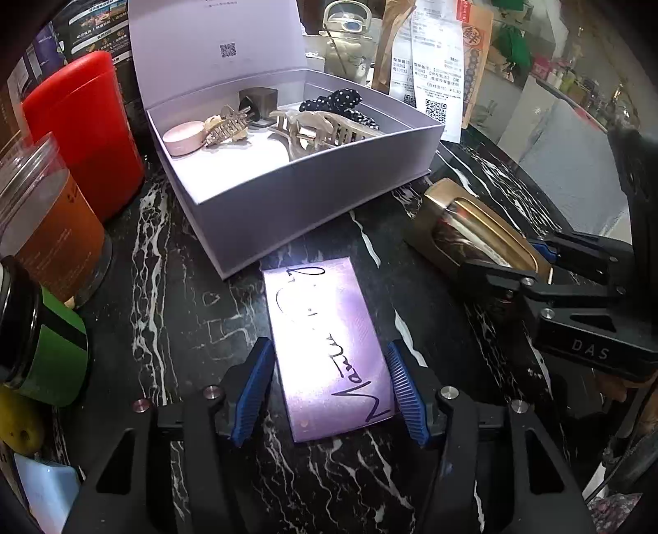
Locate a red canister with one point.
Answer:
(89, 132)

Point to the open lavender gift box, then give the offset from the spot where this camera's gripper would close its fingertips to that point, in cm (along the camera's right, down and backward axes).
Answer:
(309, 197), offset (-1.1, -8.3, -1.4)

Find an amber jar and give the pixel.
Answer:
[45, 230]

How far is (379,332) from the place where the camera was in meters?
0.137

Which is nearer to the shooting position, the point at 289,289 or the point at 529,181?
the point at 289,289

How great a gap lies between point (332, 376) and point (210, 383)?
0.210 feet

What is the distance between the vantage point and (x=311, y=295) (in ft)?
0.410

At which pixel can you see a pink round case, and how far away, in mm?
(183, 138), 193 mm

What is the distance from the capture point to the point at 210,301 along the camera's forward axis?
0.447 feet

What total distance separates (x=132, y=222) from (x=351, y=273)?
18.5 cm

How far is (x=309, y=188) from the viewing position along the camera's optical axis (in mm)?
139

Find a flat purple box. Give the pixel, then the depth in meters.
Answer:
(325, 329), 0.116 meters

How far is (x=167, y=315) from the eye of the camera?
128mm

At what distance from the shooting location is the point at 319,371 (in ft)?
0.344

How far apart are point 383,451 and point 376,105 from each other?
305 mm

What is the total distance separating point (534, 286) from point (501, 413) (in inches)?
2.55

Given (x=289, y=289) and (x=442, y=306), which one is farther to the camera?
(x=442, y=306)

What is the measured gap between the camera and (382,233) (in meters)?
0.177

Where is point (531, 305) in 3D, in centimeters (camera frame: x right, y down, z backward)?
(9.3, 1.3, -8.7)

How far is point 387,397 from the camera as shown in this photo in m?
0.100

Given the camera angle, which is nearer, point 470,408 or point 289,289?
point 470,408

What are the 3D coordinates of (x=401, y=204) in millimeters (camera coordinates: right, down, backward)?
(62, -61, -197)

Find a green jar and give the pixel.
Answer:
[49,345]
